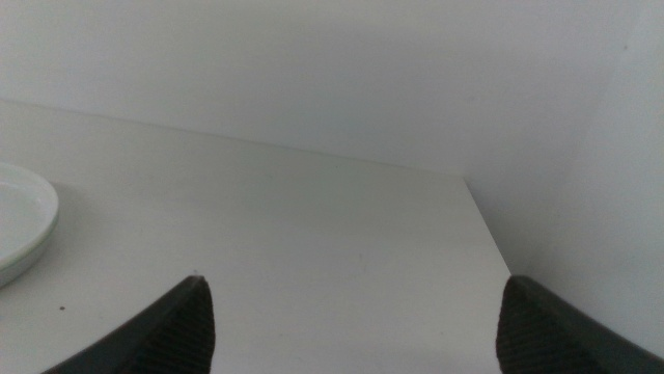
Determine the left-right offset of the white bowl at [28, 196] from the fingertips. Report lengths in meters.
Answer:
Left by 0.287 m.
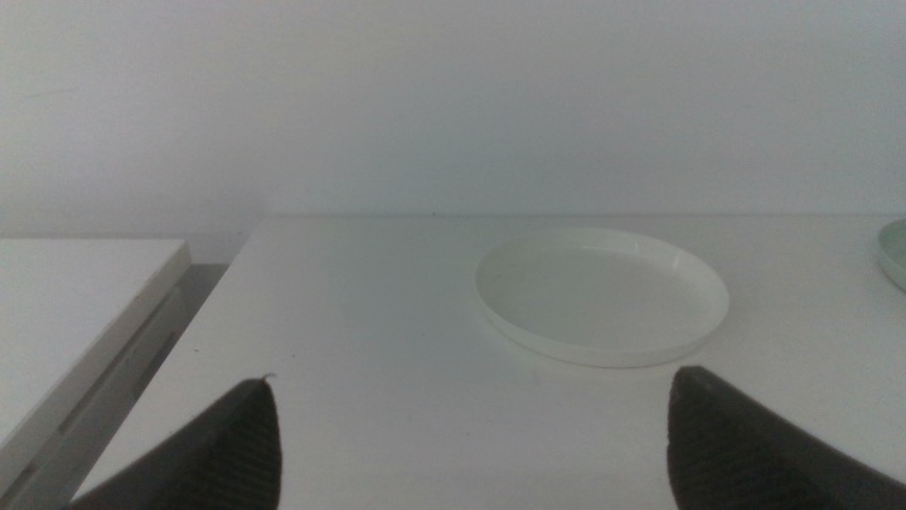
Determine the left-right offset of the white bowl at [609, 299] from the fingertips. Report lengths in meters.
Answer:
Right by 0.114 m.
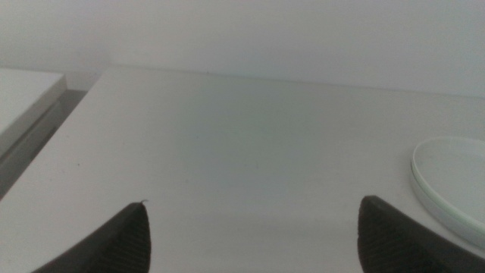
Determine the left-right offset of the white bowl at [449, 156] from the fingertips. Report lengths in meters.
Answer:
Right by 0.276 m.
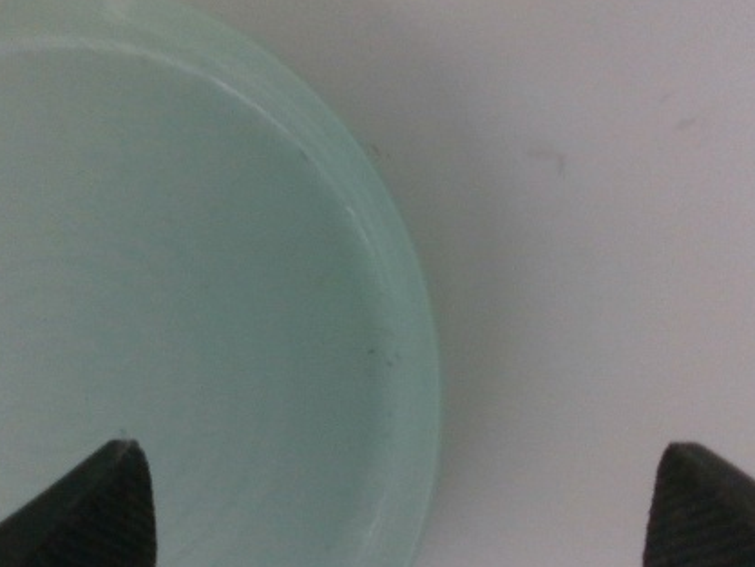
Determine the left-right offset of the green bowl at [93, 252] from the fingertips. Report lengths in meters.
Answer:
Left by 0.070 m.
